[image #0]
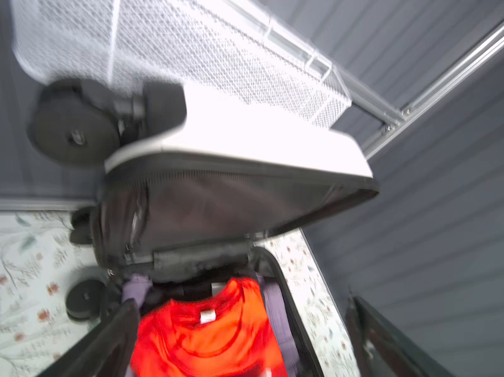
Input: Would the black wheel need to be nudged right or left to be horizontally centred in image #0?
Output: Right.
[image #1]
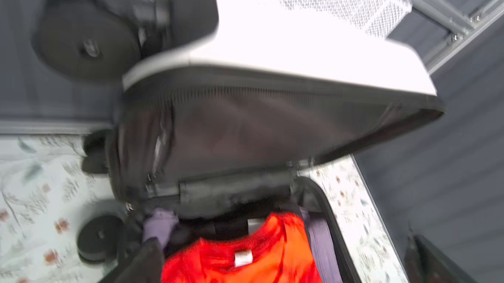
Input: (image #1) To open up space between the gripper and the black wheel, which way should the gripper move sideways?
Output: Right.
